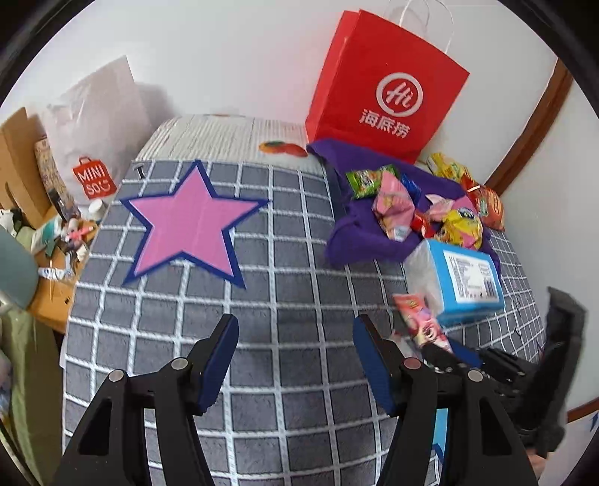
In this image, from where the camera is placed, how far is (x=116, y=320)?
0.512 feet

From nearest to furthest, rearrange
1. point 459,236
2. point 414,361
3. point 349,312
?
point 414,361 → point 349,312 → point 459,236

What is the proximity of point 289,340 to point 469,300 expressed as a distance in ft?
0.666

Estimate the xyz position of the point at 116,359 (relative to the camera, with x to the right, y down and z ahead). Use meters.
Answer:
(-0.152, 0.085, 0.138)

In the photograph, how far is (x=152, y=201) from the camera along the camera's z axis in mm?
235

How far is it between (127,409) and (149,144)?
0.396 m

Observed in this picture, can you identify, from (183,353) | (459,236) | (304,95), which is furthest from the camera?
(304,95)

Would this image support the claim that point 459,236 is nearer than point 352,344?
No

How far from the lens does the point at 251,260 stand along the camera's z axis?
0.229 m

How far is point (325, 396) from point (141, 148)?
47.6 centimetres

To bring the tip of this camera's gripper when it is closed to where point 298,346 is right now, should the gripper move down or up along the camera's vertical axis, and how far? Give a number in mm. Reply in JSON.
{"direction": "down", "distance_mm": 42}

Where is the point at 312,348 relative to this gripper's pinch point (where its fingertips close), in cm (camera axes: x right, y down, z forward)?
(1.6, 4.5, 6.5)

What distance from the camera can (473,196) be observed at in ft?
1.279

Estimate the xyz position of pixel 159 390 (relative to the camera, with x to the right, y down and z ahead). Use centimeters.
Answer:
(-4.4, 4.3, 5.7)

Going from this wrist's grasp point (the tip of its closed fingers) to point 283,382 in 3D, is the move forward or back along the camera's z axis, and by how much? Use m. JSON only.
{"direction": "forward", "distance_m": 0.043}

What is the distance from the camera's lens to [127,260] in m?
0.191

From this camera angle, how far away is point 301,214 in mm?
277

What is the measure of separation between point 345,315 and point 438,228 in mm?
237

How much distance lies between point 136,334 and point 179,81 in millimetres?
449

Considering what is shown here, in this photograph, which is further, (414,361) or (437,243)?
(437,243)

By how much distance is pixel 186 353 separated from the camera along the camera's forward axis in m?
0.165

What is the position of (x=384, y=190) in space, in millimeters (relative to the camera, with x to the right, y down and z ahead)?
(112, -87, 265)

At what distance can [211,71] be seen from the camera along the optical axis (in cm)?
30.5

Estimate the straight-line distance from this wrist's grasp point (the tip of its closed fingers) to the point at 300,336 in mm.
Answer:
77

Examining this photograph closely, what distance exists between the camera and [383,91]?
0.891 feet

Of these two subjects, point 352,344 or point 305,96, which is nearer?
point 352,344

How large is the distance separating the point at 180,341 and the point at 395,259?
254mm
